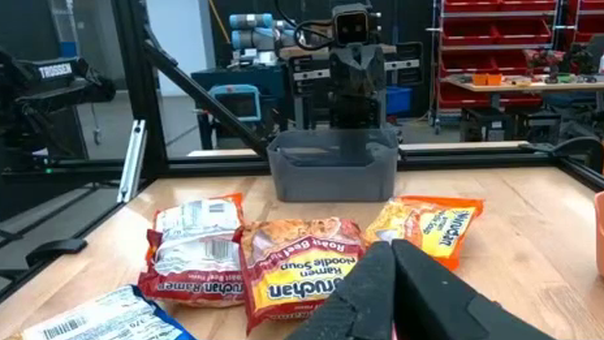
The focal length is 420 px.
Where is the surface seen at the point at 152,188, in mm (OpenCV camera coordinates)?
(-249, 32, 737)

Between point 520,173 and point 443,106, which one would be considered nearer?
point 520,173

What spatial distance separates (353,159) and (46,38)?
3058mm

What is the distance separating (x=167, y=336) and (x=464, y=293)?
30.3 centimetres

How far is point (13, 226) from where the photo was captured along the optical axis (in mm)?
2999

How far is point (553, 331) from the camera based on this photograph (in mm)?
320

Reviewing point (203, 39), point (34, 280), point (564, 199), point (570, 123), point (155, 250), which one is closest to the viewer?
point (155, 250)

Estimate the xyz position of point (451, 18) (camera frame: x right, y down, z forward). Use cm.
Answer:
(135.3, -136.8, 371.3)

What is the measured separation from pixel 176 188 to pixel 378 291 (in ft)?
2.271

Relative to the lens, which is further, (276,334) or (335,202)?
(335,202)

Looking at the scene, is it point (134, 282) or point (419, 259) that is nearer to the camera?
point (419, 259)

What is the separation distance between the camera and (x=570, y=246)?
1.450 ft

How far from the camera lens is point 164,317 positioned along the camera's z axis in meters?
0.344

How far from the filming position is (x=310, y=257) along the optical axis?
375 mm

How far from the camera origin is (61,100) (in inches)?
27.55

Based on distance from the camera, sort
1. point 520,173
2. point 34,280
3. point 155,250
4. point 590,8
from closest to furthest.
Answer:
1. point 155,250
2. point 34,280
3. point 520,173
4. point 590,8

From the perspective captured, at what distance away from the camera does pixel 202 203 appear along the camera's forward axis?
1.812ft

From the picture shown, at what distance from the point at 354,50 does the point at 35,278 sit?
1.499ft

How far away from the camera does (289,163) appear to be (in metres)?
0.599

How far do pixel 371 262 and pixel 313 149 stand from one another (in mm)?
601

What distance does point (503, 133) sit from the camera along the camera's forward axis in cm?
272.8

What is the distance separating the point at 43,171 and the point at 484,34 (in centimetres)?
378.8

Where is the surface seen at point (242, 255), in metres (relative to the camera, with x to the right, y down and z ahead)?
(-0.054, 0.080, 0.395)
